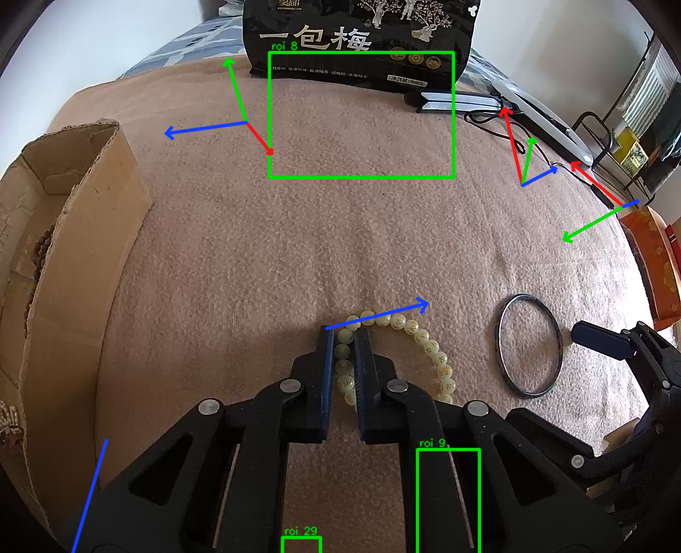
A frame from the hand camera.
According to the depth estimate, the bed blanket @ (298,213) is six inches from the camera.
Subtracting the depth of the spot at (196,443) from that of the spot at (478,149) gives seven inches.
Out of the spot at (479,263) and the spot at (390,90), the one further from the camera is the spot at (390,90).
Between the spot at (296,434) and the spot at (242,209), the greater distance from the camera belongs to the spot at (242,209).
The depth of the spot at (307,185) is six inches.
